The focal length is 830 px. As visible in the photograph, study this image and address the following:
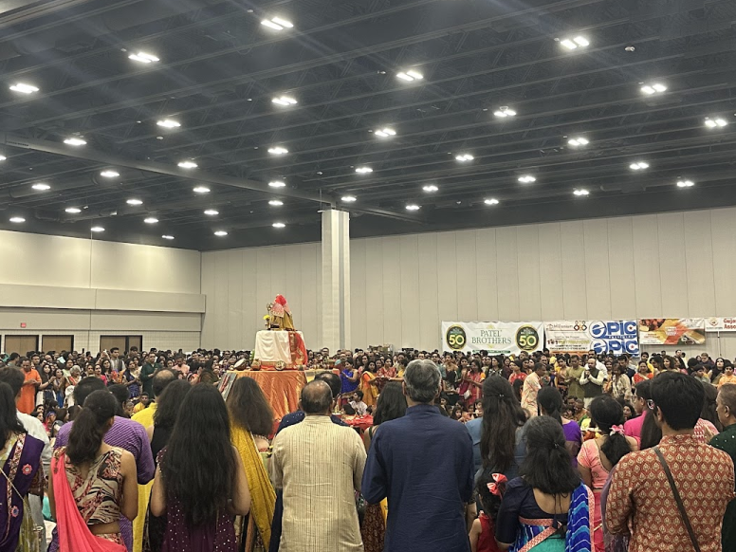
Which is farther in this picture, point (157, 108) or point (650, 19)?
point (157, 108)

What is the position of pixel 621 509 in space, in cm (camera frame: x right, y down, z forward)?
(88, 81, 303)

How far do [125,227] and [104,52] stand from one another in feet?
61.3

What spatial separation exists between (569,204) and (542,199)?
798mm

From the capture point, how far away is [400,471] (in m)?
3.52

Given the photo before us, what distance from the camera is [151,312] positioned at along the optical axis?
30.8 meters

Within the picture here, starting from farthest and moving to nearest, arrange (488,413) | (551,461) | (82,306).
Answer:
(82,306)
(488,413)
(551,461)

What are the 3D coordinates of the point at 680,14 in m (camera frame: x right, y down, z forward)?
(4.02, -3.38, 10.86)

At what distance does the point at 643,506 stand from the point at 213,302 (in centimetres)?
3059

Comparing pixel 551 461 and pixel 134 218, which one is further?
pixel 134 218

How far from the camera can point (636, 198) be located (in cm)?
2463

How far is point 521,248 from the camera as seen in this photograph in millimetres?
26406

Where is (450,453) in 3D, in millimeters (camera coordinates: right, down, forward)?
(339, 730, 3521)

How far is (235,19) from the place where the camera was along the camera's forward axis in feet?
35.2

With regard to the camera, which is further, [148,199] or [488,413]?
[148,199]

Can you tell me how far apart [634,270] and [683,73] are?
1214 cm

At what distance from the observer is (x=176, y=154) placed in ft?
60.8

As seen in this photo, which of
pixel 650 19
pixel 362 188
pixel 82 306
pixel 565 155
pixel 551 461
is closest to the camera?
pixel 551 461

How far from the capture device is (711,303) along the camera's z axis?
77.4ft

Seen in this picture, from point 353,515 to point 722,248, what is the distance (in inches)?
871

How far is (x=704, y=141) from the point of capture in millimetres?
17796

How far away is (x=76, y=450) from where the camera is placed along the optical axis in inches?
135

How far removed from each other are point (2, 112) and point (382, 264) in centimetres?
1632
